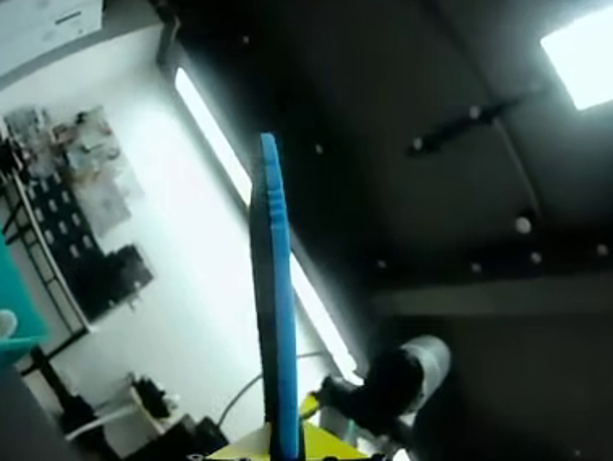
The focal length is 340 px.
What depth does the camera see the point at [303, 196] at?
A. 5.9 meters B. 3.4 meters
B
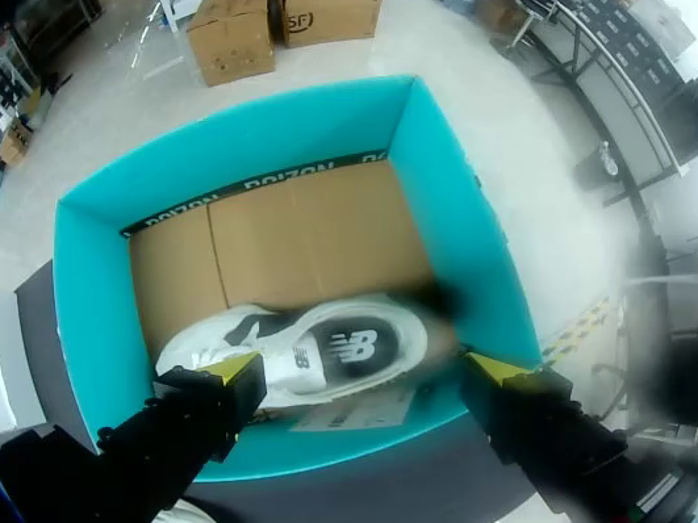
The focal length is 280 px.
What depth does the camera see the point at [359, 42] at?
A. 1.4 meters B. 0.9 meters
A
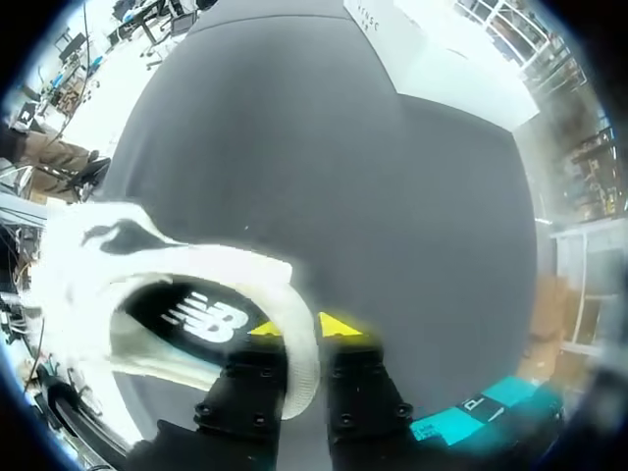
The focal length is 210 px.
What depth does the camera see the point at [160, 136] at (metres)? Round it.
0.2 meters
